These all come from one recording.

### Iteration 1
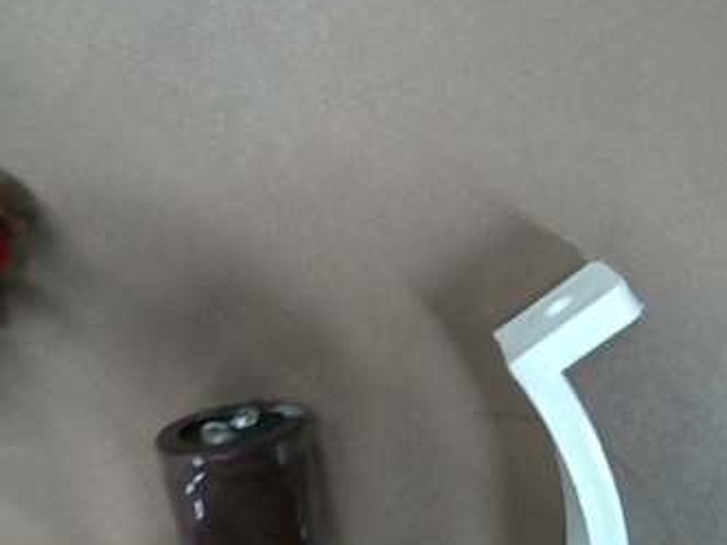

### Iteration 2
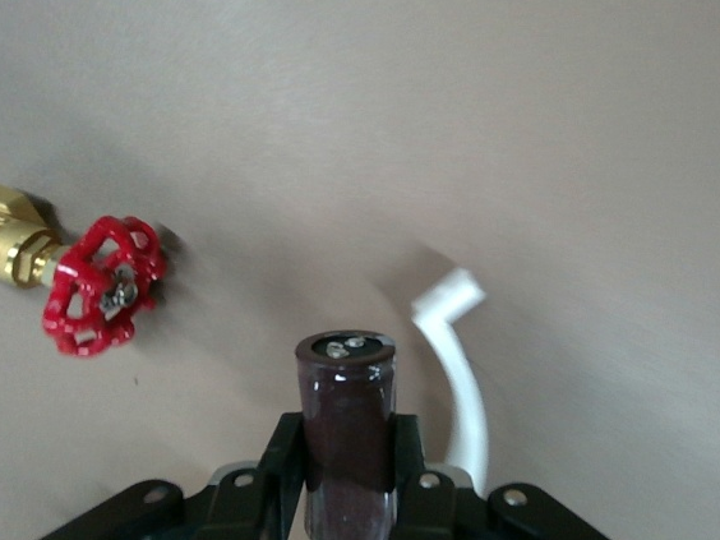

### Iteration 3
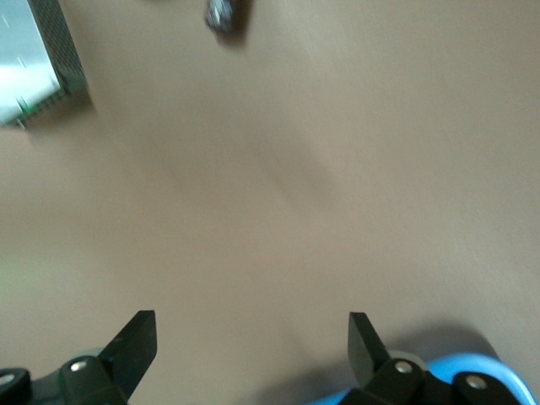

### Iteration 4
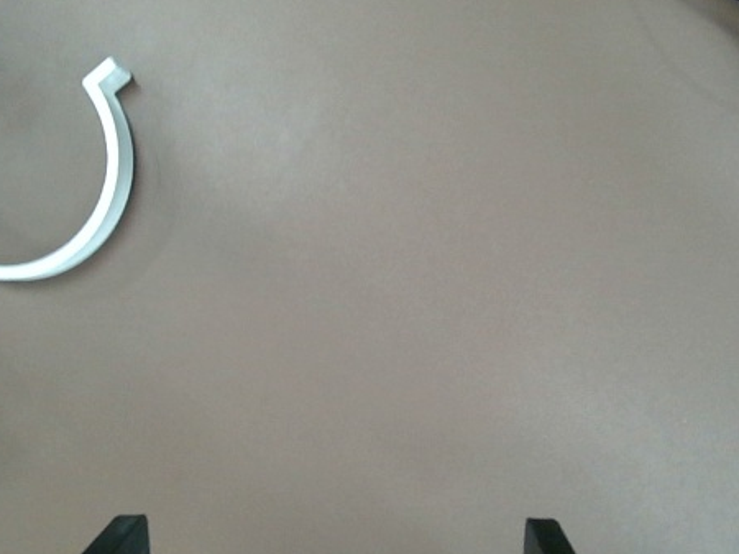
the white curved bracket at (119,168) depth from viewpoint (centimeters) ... 42.8
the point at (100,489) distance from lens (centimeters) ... 44.6
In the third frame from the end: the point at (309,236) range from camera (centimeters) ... 19.9
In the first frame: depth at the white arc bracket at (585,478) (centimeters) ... 15.6
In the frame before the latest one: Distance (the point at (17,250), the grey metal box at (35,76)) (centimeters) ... 21.1
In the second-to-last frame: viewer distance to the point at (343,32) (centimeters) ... 26.2
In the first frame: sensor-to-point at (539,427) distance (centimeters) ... 18.0
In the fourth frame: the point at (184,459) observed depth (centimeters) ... 44.4
